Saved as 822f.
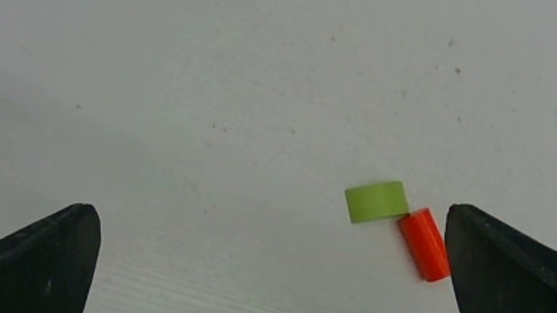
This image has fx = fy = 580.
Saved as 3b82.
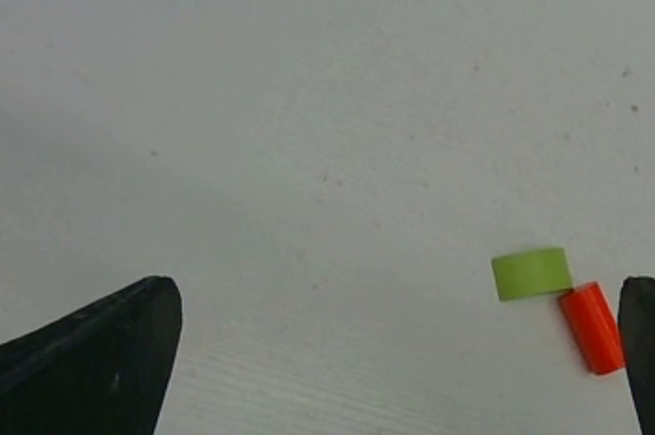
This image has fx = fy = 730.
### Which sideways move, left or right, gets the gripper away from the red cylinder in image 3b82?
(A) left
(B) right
(A) left

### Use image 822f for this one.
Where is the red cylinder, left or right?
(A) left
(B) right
(B) right

